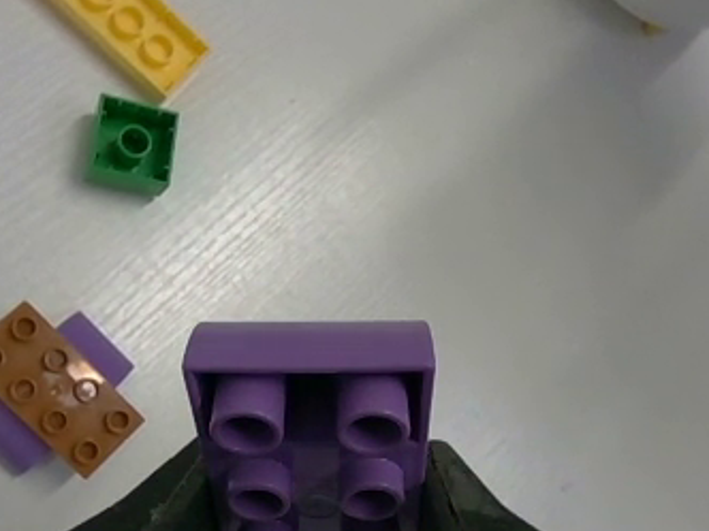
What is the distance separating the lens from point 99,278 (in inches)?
13.54

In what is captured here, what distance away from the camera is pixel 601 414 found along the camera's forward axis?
1.451ft

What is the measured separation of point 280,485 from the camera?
0.112 meters

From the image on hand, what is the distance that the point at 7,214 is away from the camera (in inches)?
13.12

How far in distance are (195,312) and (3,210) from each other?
86 mm

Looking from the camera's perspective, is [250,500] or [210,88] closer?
[250,500]

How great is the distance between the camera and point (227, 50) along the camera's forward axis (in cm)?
38.5

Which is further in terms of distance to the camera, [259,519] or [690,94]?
[690,94]

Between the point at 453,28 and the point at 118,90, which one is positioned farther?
the point at 453,28

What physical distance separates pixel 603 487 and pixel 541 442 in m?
0.047

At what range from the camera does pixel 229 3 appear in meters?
0.390

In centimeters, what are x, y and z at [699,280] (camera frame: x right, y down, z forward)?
(20.1, 1.0, 48.8)

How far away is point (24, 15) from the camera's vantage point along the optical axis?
1.148 feet

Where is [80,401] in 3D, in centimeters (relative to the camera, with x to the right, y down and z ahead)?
(-10.2, 5.1, 30.5)

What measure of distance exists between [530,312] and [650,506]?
0.131 meters

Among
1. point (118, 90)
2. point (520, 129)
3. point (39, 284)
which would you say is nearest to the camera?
point (39, 284)

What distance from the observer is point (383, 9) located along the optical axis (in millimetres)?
424

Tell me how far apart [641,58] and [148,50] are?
0.939 feet

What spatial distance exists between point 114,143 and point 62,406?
109 millimetres

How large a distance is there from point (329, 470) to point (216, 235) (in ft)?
0.861

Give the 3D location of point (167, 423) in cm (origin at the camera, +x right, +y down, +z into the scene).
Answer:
(-7.9, 6.7, 34.6)

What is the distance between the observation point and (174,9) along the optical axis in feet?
1.239

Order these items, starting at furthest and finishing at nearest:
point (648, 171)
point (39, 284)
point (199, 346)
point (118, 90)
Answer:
point (648, 171)
point (118, 90)
point (39, 284)
point (199, 346)
